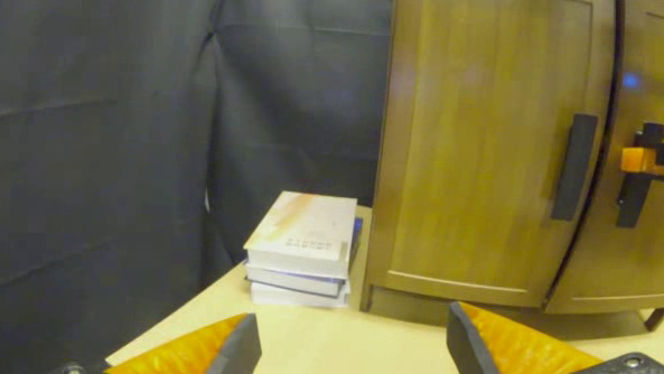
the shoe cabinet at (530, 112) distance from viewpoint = 37 cm.
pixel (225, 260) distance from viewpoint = 112 cm.
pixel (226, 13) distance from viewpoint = 84 cm.
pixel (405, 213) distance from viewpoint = 49 cm.
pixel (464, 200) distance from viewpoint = 45 cm.
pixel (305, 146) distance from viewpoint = 93 cm.
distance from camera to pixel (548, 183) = 40 cm.
